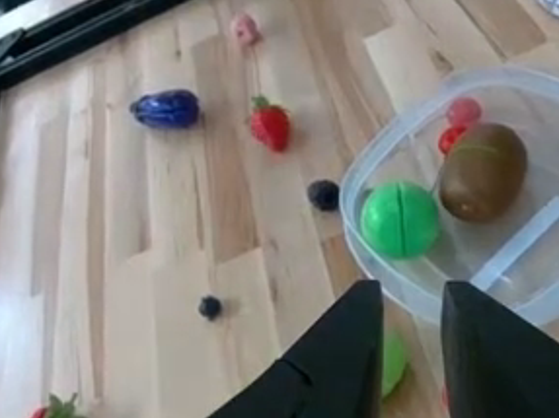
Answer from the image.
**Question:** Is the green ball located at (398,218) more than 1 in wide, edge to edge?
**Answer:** Yes.

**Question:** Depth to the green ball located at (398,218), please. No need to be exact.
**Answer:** Around 15 in.

